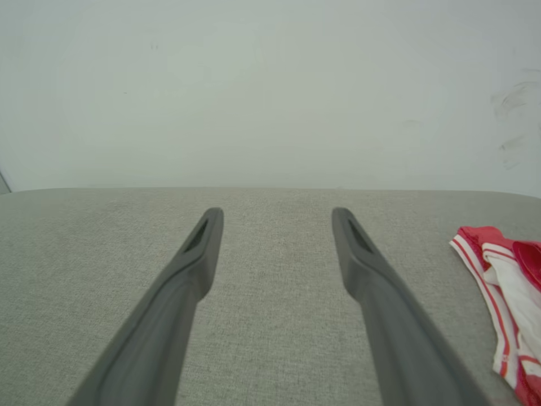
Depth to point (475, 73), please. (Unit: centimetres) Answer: Somewhere near 50.1 cm.
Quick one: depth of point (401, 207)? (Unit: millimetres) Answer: Its depth is about 387 mm.
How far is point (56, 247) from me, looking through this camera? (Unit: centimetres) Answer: It's roughly 35.4 cm from the lens.
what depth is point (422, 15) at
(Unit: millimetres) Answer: Its depth is about 477 mm.
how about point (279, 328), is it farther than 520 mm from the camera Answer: No.
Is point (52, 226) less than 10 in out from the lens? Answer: No.
